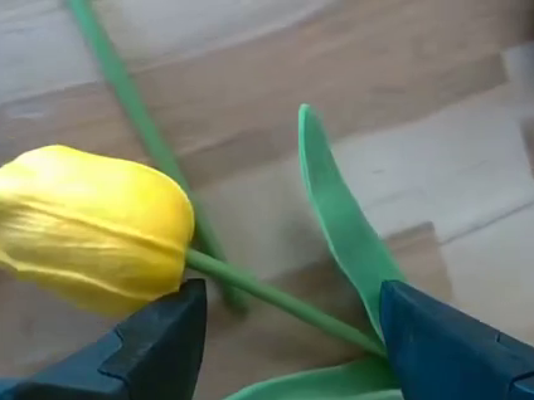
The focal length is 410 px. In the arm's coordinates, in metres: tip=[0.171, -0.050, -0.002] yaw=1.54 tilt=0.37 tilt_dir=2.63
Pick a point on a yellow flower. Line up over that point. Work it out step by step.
Yellow flower: pixel (79, 215)
Going straight down, the gripper lands at: (291, 296)
Gap right in the image: about -0.052 m
Gap up in the image: about 0.022 m
Image right, in the arm's axes = (cos(yaw), sin(yaw)) = (cos(1.54), sin(1.54)) = (0.031, 1.000)
Image up, in the arm's axes = (-sin(yaw), cos(yaw)) = (-1.000, 0.031)
Move = gap right * image right + gap up * image up = -0.052 * (0.031, 1.000) + 0.022 * (-1.000, 0.031) = (-0.024, -0.051) m
New position = tip + move = (0.171, -0.050) + (-0.024, -0.051) = (0.147, -0.101) m
Distance to move = sqrt((-0.024)^2 + (-0.051)^2) = 0.056 m
Lined up before the move (within 0.02 m)? 0.056 >= 0.02, so no
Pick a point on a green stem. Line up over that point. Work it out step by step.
Green stem: pixel (200, 262)
Going straight down, the gripper lands at: (291, 296)
Gap right in the image: about -0.026 m
Gap up in the image: about 0.011 m
Image right, in the arm's axes = (cos(yaw), sin(yaw)) = (cos(1.54), sin(1.54)) = (0.031, 1.000)
Image up, in the arm's axes = (-sin(yaw), cos(yaw)) = (-1.000, 0.031)
Move = gap right * image right + gap up * image up = -0.026 * (0.031, 1.000) + 0.011 * (-1.000, 0.031) = (-0.012, -0.026) m
New position = tip + move = (0.171, -0.050) + (-0.012, -0.026) = (0.159, -0.076) m
Distance to move = sqrt((-0.012)^2 + (-0.026)^2) = 0.029 m
Lined up before the move (within 0.02 m)? 0.029 >= 0.02, so no
